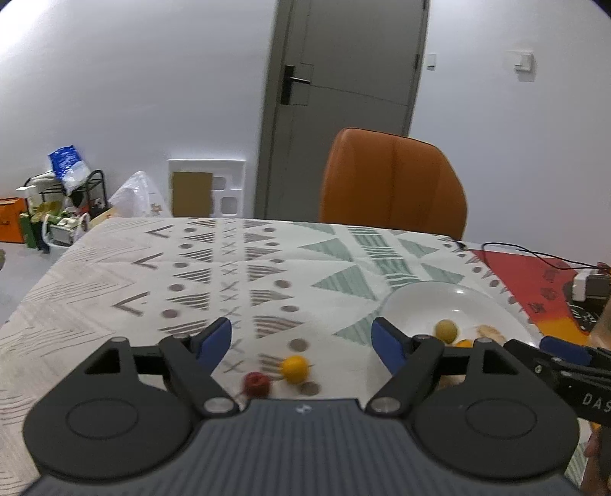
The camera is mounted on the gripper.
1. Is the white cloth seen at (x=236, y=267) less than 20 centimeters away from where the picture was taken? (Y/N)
N
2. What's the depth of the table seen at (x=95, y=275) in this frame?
29.4 centimeters
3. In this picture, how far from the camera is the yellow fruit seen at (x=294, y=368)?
22.1 centimeters
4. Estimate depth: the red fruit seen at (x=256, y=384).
20.1 centimeters
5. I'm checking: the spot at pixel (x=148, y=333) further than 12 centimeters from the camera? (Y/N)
Y
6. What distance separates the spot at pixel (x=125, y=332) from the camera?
23.0 centimeters
